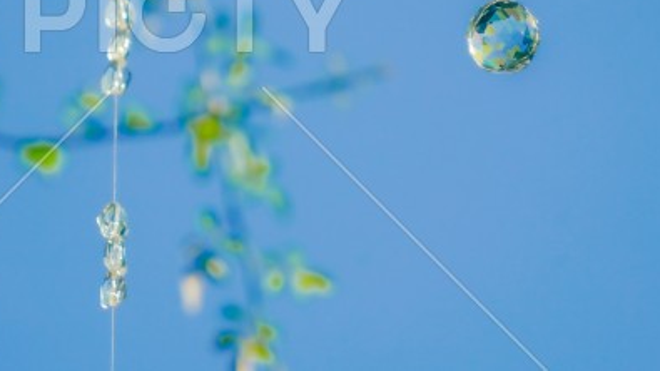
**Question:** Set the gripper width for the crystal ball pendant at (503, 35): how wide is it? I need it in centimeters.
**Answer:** 3.0 cm

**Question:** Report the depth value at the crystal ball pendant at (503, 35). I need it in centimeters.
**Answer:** 77.8 cm

